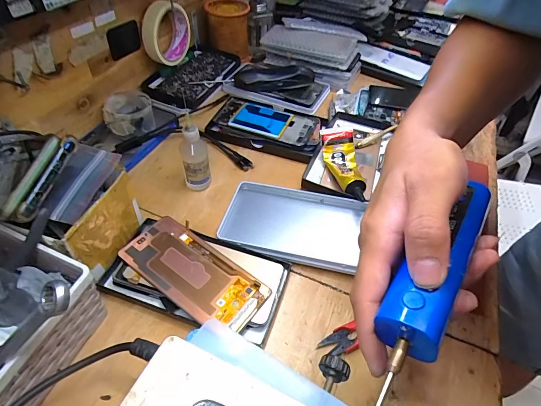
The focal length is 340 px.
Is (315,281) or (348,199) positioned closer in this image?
(315,281)

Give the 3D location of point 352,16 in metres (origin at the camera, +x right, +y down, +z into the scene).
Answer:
(0.177, -0.402, 0.727)

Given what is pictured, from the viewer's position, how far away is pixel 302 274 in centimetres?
38.1

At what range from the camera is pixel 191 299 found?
1.097ft

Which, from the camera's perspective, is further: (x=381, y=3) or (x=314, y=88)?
(x=381, y=3)

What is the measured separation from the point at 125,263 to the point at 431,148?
0.305 metres

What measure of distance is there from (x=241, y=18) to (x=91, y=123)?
0.329 metres

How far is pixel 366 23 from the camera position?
0.734 metres

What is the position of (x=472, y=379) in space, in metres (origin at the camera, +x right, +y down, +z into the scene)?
(0.187, 0.163, 0.312)

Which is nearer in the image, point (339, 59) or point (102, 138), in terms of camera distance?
point (102, 138)

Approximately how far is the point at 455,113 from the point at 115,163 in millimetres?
317

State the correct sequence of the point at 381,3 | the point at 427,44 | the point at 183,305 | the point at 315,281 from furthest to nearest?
the point at 381,3 > the point at 427,44 > the point at 315,281 > the point at 183,305

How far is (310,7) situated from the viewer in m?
0.757

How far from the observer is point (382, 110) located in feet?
1.852

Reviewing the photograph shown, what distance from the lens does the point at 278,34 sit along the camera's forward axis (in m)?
0.617

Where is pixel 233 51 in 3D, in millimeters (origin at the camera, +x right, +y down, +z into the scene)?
(-72, -292, 650)

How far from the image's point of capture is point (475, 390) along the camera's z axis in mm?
306

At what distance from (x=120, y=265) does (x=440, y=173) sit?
12.22 inches

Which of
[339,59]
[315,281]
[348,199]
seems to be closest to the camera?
[315,281]

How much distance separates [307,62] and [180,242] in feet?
1.389

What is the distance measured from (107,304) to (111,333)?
0.031 metres

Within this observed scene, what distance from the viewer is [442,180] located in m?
0.195

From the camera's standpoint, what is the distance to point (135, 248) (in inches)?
14.43
